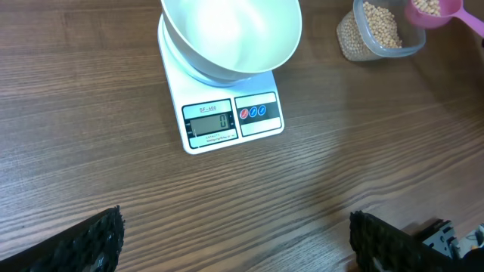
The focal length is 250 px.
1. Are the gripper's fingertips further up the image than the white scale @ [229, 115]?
No.
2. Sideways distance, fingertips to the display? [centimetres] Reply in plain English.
For the display: 4.1 cm to the left.
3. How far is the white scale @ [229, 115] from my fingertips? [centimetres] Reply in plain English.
Estimated at 24.1 cm.
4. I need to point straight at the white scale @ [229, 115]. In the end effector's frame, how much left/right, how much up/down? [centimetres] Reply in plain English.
The gripper should go 1.8 cm to the left and 4.8 cm down.
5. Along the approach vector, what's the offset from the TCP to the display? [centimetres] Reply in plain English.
About 22.0 cm along the axis.
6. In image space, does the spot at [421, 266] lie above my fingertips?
No.
